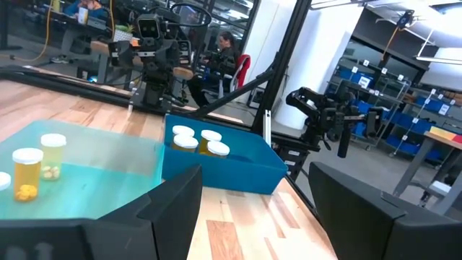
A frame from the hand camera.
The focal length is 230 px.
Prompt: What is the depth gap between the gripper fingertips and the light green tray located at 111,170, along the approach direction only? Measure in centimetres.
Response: 25.2 centimetres forward.

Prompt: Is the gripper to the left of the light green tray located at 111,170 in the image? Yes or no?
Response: No.

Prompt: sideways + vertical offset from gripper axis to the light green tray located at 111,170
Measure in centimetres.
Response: Move the gripper 21.8 centimetres left and 14.1 centimetres down.

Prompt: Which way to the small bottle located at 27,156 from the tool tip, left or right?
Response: Left, no doubt.

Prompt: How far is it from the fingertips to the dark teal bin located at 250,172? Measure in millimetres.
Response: Looks like 355 millimetres.

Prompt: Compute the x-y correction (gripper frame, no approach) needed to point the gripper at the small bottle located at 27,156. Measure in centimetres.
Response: In the end effector's frame, pointing the fingers straight at the small bottle located at 27,156 calls for a shift of 24.8 centimetres left and 6.2 centimetres down.

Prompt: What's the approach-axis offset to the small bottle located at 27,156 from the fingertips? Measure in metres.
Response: Looks like 0.144 metres.

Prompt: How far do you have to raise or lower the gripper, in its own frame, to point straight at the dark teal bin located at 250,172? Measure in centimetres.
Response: For the arm to point straight at the dark teal bin located at 250,172, its up/down shift in the gripper frame is 17.4 centimetres down.

